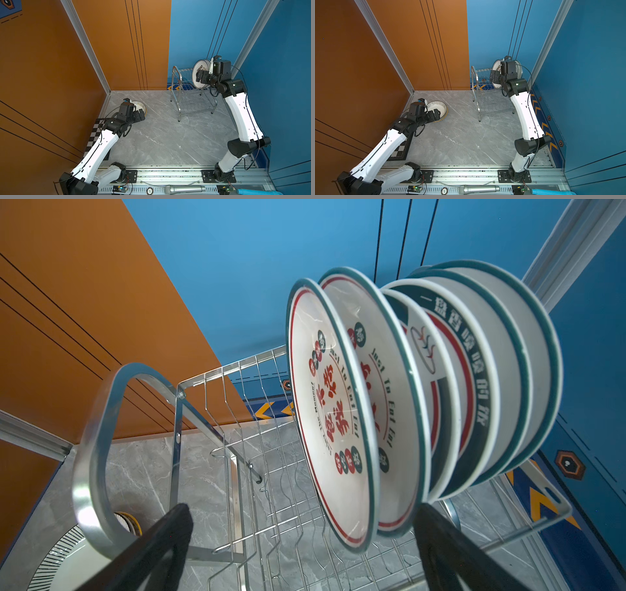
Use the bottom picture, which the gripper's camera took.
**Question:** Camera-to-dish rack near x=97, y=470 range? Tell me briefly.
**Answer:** It's roughly 14.2 cm from the lens.

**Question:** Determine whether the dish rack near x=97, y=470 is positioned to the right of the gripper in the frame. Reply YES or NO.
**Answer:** NO

